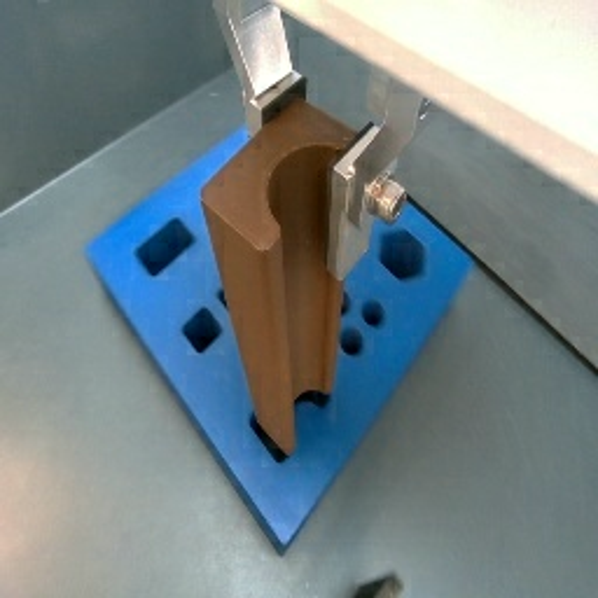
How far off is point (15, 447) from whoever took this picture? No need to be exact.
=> About 27 cm
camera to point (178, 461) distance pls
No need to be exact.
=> About 27 cm
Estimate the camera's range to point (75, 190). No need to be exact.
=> About 38 cm
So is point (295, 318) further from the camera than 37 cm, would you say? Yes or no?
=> No
